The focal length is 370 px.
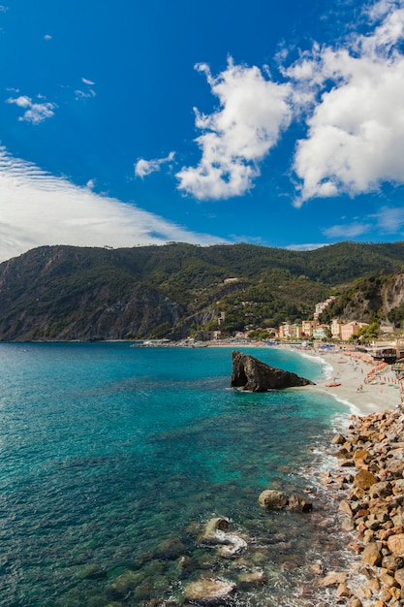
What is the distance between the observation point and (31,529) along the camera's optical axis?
14.4m

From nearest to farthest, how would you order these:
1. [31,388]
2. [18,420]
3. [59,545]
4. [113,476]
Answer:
1. [59,545]
2. [113,476]
3. [18,420]
4. [31,388]

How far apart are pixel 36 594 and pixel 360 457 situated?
16930mm

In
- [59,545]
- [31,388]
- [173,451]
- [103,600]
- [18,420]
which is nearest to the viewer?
[103,600]

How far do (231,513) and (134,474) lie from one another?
661 centimetres

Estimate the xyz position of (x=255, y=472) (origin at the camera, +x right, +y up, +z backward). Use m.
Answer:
(2.79, -8.85, -19.38)

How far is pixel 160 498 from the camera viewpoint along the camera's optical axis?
16609 mm

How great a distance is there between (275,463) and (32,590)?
1315cm

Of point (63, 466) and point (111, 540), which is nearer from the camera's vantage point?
point (111, 540)

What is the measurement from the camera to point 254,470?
19656 mm

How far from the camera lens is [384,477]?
1714 centimetres

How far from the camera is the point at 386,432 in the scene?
23.8 meters

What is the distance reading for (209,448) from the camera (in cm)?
2392

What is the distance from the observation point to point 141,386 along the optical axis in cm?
5394

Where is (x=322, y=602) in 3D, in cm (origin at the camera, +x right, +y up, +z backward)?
(322, -802, -994)

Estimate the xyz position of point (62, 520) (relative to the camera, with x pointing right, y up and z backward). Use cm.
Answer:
(-567, -880, -1505)

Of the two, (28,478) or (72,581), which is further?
(28,478)

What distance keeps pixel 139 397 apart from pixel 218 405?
1144cm

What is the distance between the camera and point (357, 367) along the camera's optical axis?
6606 centimetres

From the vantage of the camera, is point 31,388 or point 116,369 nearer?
point 31,388

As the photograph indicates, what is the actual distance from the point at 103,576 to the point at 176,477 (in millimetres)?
7879

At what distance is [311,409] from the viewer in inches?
1379

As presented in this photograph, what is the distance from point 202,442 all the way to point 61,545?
13.2m
